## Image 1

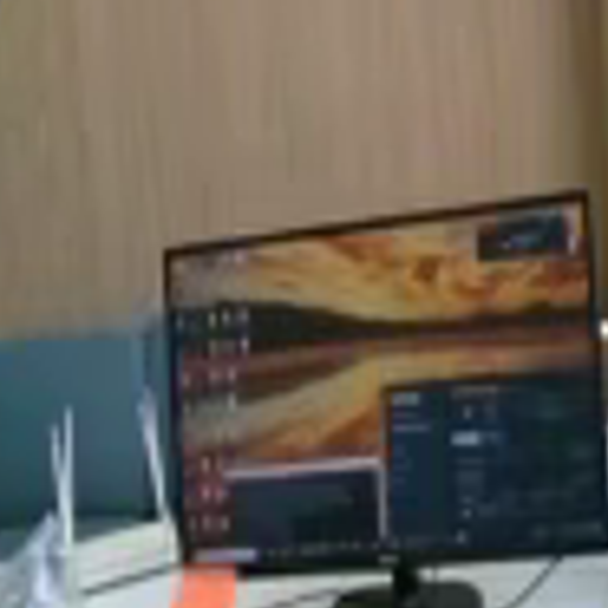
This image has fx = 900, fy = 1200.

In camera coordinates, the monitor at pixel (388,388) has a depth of 43.4 inches.
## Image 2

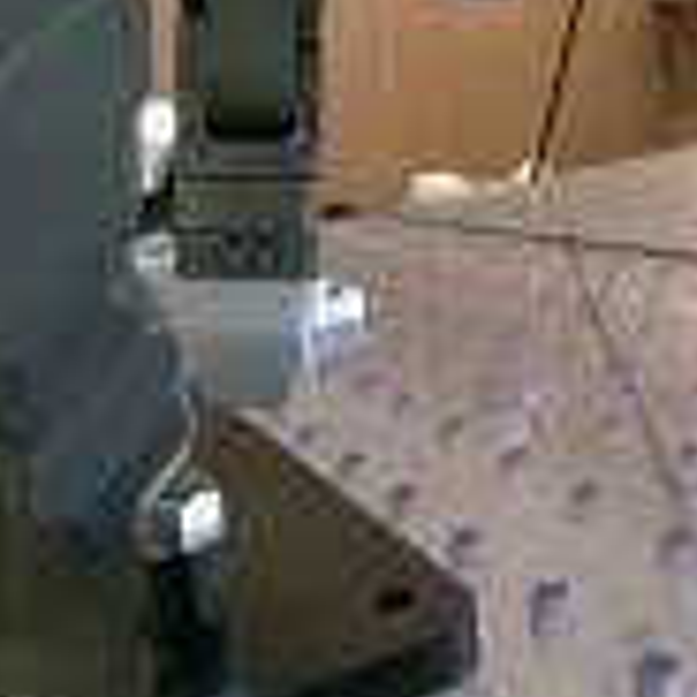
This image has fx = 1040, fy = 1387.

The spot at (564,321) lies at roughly 11.8 inches from the camera.
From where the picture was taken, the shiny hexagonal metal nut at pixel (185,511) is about 5.6 inches away.
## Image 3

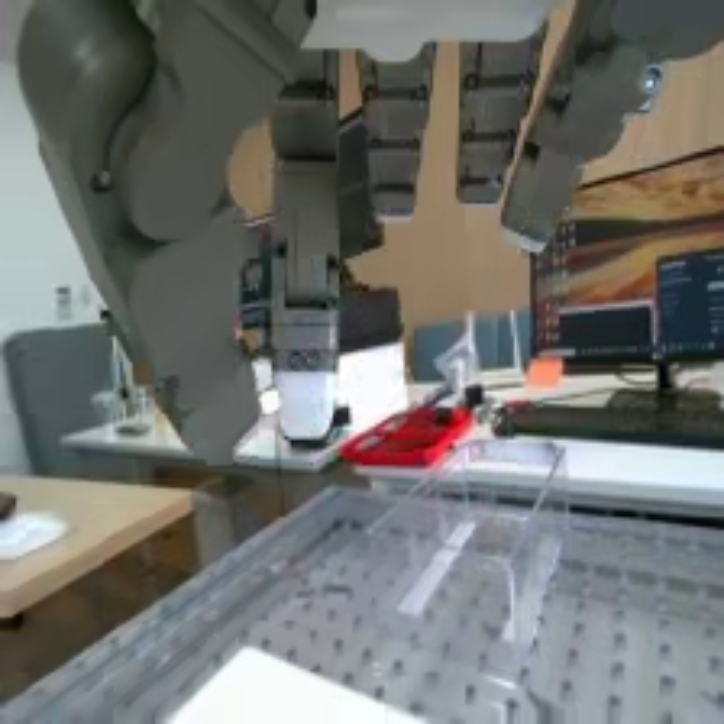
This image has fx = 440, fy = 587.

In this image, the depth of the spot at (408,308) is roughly 120.3 inches.
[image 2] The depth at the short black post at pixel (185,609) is 5.7 inches.
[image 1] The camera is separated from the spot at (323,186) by 106.8 inches.
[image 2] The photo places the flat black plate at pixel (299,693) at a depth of 5.0 inches.
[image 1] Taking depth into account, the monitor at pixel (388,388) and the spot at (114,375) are 64.1 inches apart.
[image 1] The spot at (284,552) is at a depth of 44.8 inches.
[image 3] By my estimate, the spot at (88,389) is 142.6 inches from the camera.
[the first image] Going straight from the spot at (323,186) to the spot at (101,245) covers 27.2 inches.
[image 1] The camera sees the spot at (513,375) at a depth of 41.7 inches.
